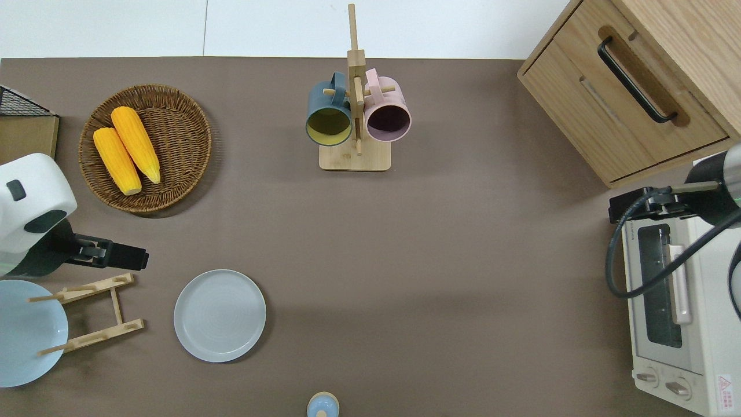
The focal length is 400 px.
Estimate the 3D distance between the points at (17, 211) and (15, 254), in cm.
4.1
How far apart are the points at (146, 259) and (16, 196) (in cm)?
19.3
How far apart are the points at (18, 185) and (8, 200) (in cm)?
1.4
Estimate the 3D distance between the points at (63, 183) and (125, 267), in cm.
13.0
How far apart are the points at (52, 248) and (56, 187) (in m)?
0.081
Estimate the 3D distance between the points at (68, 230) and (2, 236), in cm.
8.7
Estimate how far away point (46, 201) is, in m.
0.342
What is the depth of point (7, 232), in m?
0.328
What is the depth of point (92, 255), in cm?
42.7
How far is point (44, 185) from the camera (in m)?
0.346
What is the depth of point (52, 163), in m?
0.361
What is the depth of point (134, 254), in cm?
47.2
